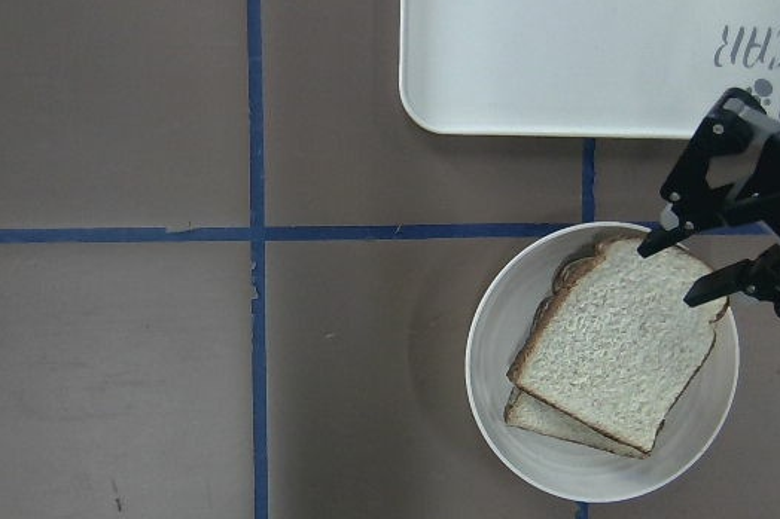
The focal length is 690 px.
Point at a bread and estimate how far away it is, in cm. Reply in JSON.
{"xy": [614, 350], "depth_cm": 46.8}
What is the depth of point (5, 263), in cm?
47.8
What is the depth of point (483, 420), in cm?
48.0
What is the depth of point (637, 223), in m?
0.504
